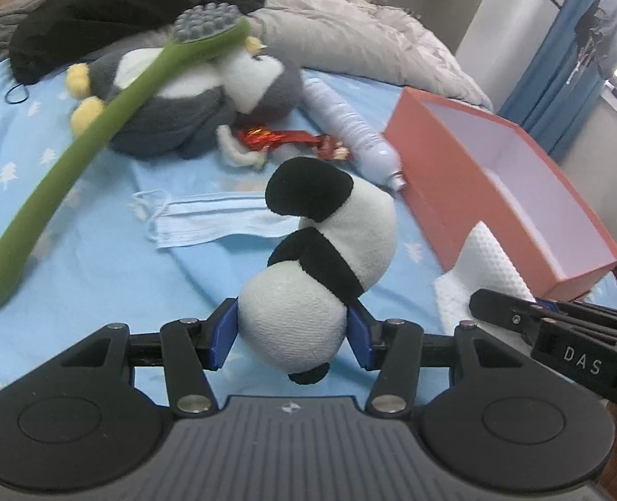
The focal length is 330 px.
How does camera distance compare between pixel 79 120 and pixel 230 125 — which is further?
pixel 230 125

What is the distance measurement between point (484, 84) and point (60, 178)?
2.448 metres

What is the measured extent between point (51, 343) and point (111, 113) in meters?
0.218

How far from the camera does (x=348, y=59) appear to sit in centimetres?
61.9

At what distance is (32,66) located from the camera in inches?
13.62

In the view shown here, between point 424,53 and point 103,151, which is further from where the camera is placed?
point 424,53

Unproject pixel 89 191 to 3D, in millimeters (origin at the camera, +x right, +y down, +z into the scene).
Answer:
(-228, -58, 287)

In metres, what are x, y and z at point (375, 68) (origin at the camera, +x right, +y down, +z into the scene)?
(0.154, -0.403, 0.650)

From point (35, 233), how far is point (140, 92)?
17.5 centimetres

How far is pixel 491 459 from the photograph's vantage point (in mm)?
43

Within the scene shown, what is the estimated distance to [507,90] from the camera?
1947 millimetres

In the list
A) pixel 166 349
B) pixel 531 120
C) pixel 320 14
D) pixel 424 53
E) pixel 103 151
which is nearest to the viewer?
pixel 166 349

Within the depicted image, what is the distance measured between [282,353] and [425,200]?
0.337 metres

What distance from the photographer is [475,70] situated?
1748 millimetres

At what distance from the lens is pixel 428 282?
1.183ft

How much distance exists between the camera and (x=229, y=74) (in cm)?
35.8

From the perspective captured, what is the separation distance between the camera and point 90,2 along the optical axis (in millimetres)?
335
